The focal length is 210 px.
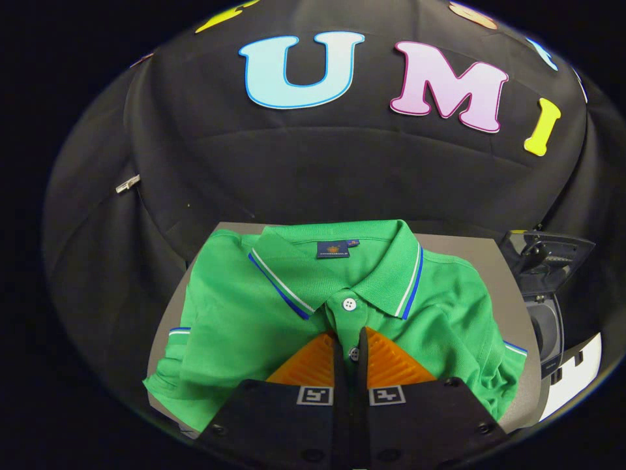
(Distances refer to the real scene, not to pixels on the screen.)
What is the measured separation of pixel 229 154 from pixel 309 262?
607 millimetres

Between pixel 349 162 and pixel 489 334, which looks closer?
pixel 489 334

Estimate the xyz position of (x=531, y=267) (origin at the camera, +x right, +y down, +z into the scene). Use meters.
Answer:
(0.427, 0.072, 0.252)

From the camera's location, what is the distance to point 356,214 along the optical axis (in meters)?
0.739

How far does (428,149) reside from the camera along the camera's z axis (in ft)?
1.726

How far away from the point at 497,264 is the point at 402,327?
0.161 metres

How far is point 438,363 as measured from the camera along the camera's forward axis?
0.306 ft

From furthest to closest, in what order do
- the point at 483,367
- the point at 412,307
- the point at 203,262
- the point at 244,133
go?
the point at 244,133 → the point at 203,262 → the point at 412,307 → the point at 483,367

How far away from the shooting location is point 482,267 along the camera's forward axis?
17.9 centimetres

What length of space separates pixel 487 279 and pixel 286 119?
0.616 metres

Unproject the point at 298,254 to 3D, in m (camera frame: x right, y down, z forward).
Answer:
(-0.013, 0.020, 0.189)

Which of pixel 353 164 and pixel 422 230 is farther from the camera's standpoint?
pixel 422 230

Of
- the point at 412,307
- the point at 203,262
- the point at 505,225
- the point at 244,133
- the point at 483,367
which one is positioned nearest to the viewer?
the point at 483,367

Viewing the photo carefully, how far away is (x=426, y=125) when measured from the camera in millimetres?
473

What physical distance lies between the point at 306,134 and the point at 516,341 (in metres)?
0.664

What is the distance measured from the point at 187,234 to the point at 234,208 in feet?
0.958

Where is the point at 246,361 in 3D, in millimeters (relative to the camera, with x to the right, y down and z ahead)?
(-50, 96, 116)

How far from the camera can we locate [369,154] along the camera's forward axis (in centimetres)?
57.5

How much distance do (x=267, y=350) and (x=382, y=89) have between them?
645 millimetres

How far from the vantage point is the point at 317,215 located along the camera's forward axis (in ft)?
2.505

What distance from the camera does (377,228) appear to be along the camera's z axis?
212mm

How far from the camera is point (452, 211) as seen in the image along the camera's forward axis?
671 mm

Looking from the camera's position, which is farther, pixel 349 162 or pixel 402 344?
pixel 349 162
